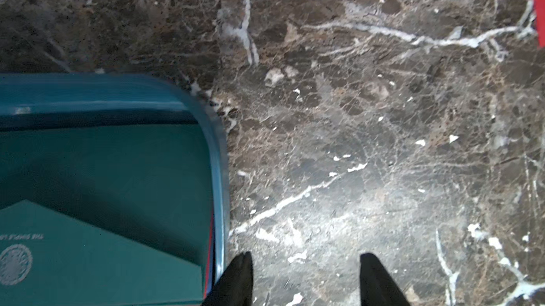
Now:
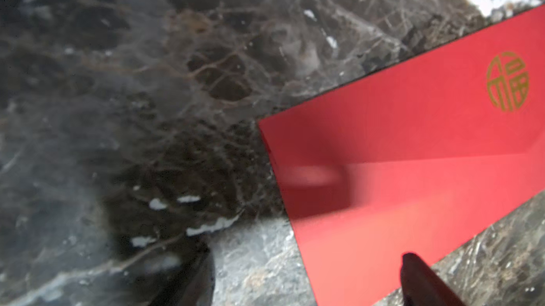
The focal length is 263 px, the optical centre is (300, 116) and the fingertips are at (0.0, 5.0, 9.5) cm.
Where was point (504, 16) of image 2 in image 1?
[489, 43]
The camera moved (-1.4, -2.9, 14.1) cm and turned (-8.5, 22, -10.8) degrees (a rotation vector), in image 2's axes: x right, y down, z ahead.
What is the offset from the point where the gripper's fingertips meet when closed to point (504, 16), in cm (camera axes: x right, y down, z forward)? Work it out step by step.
In image 1: (489, 43)
Lens distortion: small
With the camera's turn undone = (489, 43) rotated by (8.5, -22, 10.8) degrees = (380, 40)
Parallax in x = 380 − 504 = -124 px
Pixels from centre = 380 − 300 = 80 px
Depth = (focal length × move right − pixels from centre × move ahead) / parallax = (263 × (-1.4) − 80 × 14.1) / (-124) = (-368.2 − 1128) / (-124) = -1496.2 / (-124) = 12.1 cm
Right of the camera ≈ 9.5 cm
Down from the camera ≈ -4.4 cm
From the fingertips = (right, down, depth) − fingertips = (9.5, -4.4, 12.1) − (0.0, 5.0, 9.5) = (9.5, -9.4, 2.6) cm
Between the fingers? no
